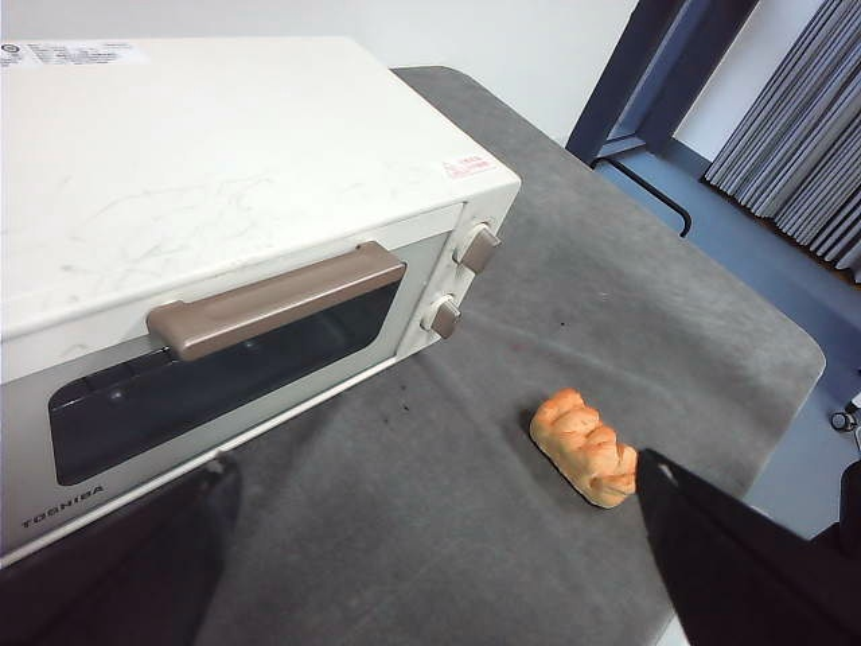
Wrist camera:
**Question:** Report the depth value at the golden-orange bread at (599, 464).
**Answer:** That's 50.0cm.

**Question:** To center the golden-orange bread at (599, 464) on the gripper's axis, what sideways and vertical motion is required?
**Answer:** The in-plane displacement from the gripper axis to the golden-orange bread at (599, 464) amounts to 12.9cm to the right and 21.3cm down.

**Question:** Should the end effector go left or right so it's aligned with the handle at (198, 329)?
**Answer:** My answer: left.

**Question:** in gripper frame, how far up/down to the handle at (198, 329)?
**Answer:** The gripper's vertical error to the handle at (198, 329), expressed in its own frame, is 2.3cm down.

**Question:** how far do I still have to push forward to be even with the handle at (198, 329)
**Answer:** Approx. 14.1cm.

